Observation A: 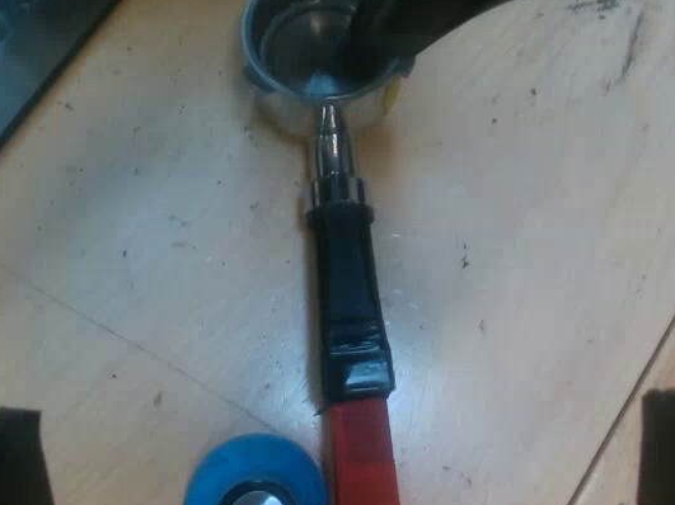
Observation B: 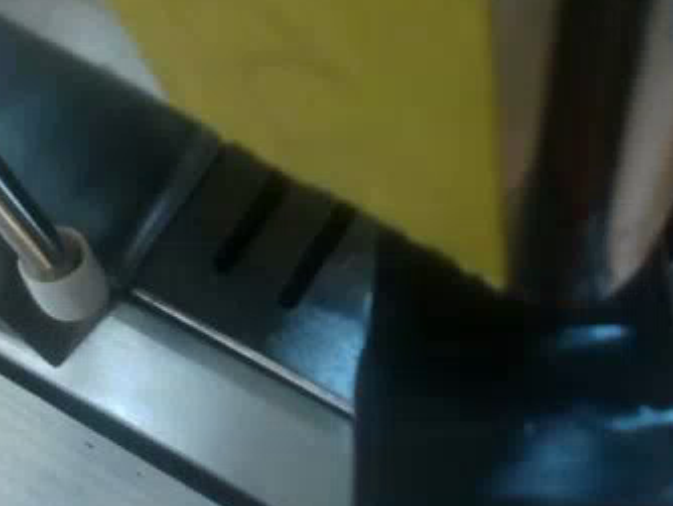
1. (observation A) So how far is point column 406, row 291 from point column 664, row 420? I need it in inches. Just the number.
7.5
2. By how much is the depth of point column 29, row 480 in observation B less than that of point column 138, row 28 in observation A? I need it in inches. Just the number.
2.3
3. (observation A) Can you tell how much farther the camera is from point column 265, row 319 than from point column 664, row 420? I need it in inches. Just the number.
7.0
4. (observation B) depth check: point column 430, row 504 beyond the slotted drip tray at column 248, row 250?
Nope
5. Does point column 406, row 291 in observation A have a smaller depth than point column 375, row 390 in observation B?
Nope
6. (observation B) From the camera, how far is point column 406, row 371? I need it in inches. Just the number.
3.6
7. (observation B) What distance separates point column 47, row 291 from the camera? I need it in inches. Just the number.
8.8
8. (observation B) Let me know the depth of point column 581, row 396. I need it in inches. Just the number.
3.6
